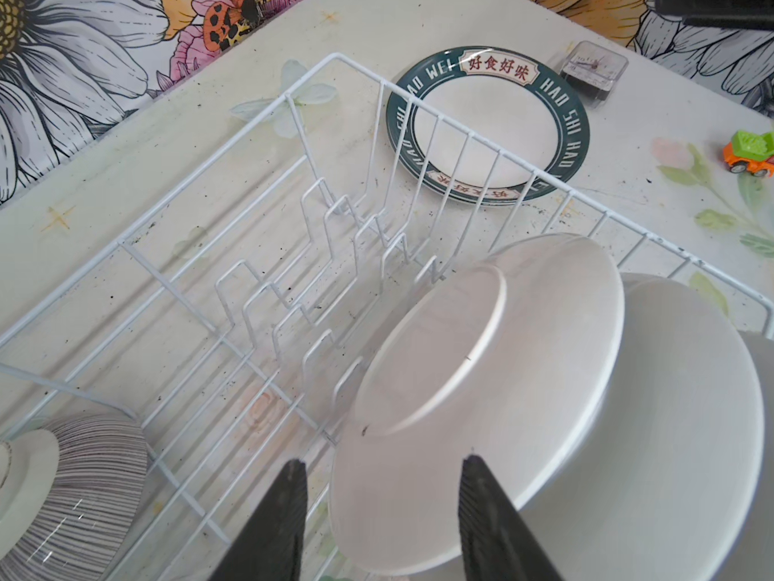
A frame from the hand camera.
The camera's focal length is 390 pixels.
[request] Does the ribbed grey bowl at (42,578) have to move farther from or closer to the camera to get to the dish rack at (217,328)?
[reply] farther
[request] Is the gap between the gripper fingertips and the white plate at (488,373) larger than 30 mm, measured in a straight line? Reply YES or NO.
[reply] YES
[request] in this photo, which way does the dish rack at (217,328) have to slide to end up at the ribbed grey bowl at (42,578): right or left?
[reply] left
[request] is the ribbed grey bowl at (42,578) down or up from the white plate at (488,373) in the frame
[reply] down
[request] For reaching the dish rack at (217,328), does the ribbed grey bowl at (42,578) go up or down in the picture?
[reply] up
